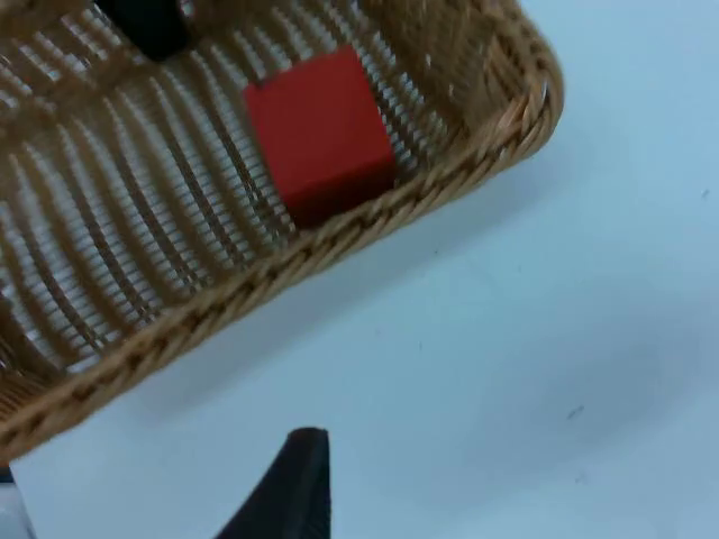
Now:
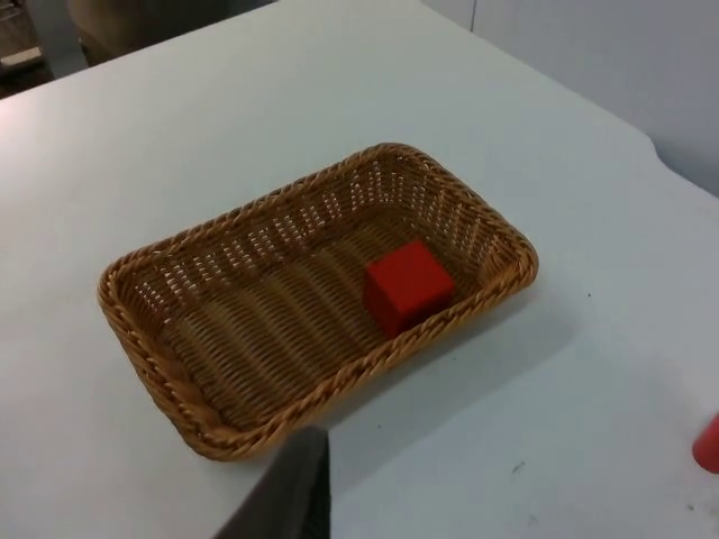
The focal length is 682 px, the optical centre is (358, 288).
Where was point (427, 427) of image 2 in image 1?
[476, 351]
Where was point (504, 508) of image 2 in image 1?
[552, 457]
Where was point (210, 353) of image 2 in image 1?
[235, 240]
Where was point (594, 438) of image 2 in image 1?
[675, 384]
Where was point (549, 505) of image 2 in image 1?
[605, 460]
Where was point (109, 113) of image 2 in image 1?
out of view
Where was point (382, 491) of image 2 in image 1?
[415, 422]
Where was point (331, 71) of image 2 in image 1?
out of view
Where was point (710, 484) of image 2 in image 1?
out of view
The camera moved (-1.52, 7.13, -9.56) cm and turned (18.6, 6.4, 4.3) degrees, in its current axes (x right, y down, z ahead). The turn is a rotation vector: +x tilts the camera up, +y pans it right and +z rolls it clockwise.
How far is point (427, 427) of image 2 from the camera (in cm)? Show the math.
In image 1: (476, 351)
Lens distortion: small
Corrected for the turn = (476, 351) rotated by (-18.6, -6.4, -4.3) degrees = (418, 580)
Parallax in y = 580 - 427 = 153 px
Pixels from centre = 580 - 288 = 292 px
Depth = (focal length * move down - pixels from centre * move ahead) / parallax = (682 * 7.13 - 292 * (-9.56)) / 153 = (4862.66 - (-2791.52)) / 153 = 7654.18 / 153 = 50.0 cm
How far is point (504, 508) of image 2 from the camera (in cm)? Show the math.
In image 1: (552, 457)
Lens distortion: small
Corrected for the turn = (552, 457) rotated by (-18.6, -6.4, -4.3) degrees = (515, 698)
Parallax in y = 698 - 508 = 190 px
Pixels from centre = 698 - 288 = 410 px
Depth = (focal length * move down - pixels from centre * move ahead) / parallax = (682 * 7.13 - 410 * (-9.56)) / 190 = (4862.66 - (-3919.6)) / 190 = 8782.26 / 190 = 46.2 cm
